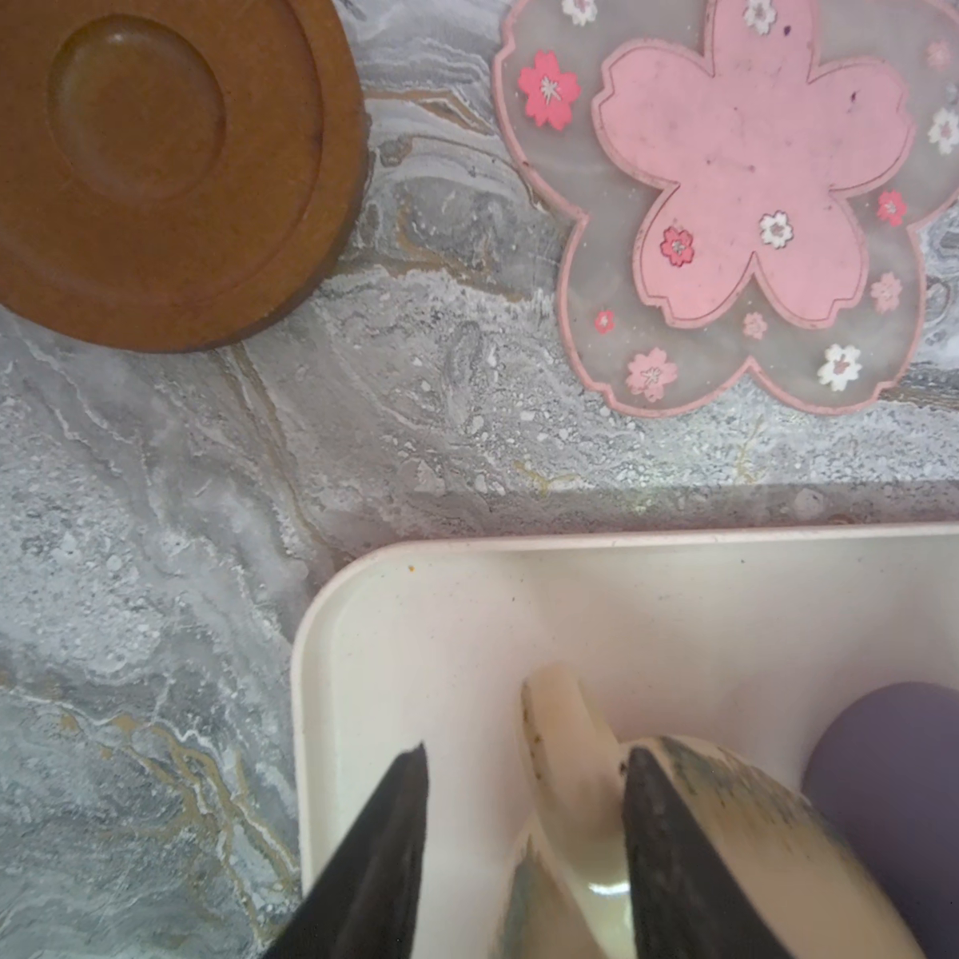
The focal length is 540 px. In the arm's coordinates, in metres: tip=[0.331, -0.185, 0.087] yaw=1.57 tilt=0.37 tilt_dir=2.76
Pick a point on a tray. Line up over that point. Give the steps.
Tray: pixel (726, 637)
Going straight down, the gripper lands at: (509, 730)
Error right in the image ≈ 0.079 m
Error up in the image ≈ -0.012 m, after correcting for the viewing angle (in raw pixels, the point is above the landing spot)
Image right, in the arm's axes = (cos(yaw), sin(yaw)) = (cos(1.57), sin(1.57)) = (0.001, 1.000)
Image up, in the arm's axes = (-sin(yaw), cos(yaw)) = (-1.000, 0.001)
Move = error right × image right + error up × image up = 0.079 × (0.001, 1.000) + (-0.012) × (-1.000, 0.001) = (0.012, 0.079) m
Goal = tip + move = (0.331, -0.185) + (0.012, 0.079) = (0.343, -0.106) m
Distance to move = √(0.012² + 0.079²) = 0.080 m
Lined up before moving (within 0.02 m)? 0.080 ≥ 0.02, so no
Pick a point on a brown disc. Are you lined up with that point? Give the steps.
Brown disc: pixel (124, 151)
Going straight down, the gripper lands at: (509, 730)
Error right in the image ≈ -0.090 m
Error up in the image ≈ 0.120 m
Image right, in the arm's axes = (cos(yaw), sin(yaw)) = (cos(1.57), sin(1.57)) = (0.001, 1.000)
Image up, in the arm's axes = (-sin(yaw), cos(yaw)) = (-1.000, 0.001)
Move = error right × image right + error up × image up = -0.090 × (0.001, 1.000) + 0.120 × (-1.000, 0.001) = (-0.120, -0.090) m
Goal = tip + move = (0.331, -0.185) + (-0.120, -0.090) = (0.211, -0.275) m
Distance to move = √((-0.120)² + (-0.090)²) = 0.150 m
Lined up (within 0.02 m)? 0.150 ≥ 0.02, so no
